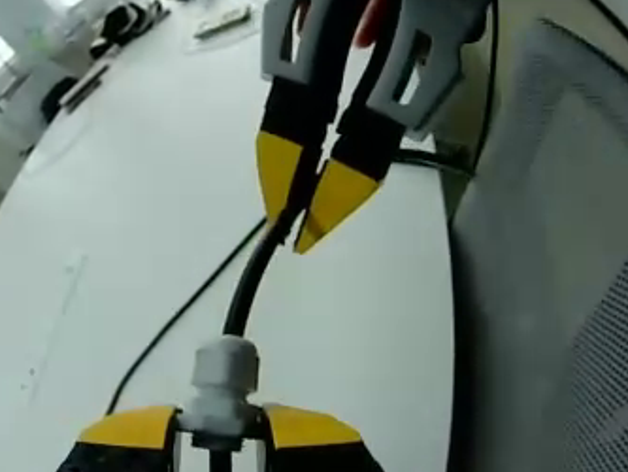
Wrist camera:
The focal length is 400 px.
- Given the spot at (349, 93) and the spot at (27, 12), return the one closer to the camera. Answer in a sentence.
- Checking the spot at (349, 93) against the spot at (27, 12), the one with less depth is the spot at (349, 93).
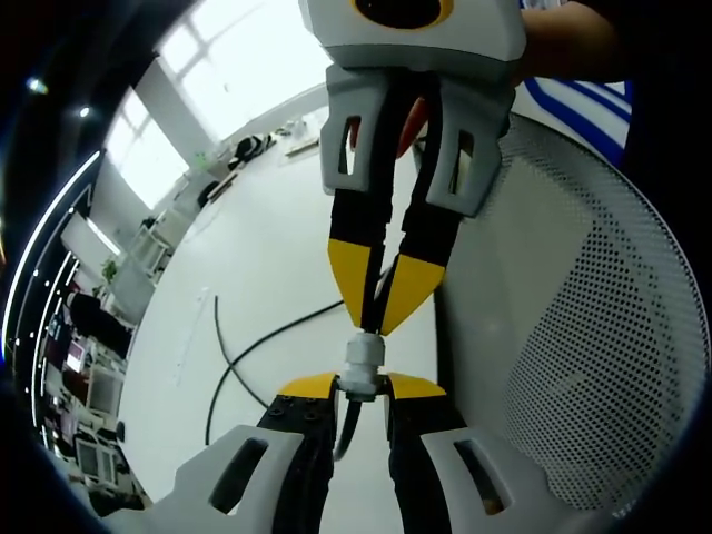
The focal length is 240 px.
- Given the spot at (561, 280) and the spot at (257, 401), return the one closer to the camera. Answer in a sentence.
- Checking the spot at (561, 280) against the spot at (257, 401), the one with less depth is the spot at (561, 280).
